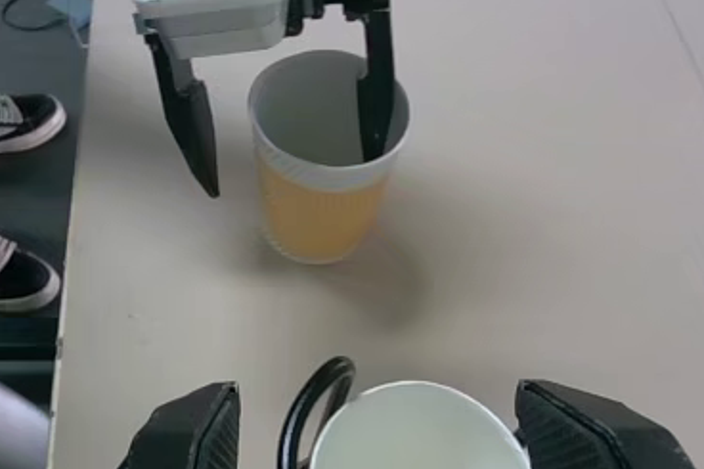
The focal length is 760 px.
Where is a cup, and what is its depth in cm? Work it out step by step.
Location: (322, 194)
Edges: (321, 50), (347, 255)
Span in pixels = sqrt((347 - 321)^2 + (255 - 50)^2) = 207 px
Actual span ≈ 10.1 cm
Depth = focal length * actual span / span in pixels = 760 * 10.1 / 207 = 37.1 cm
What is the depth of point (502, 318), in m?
0.387
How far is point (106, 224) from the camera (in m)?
0.394
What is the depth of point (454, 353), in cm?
37.5
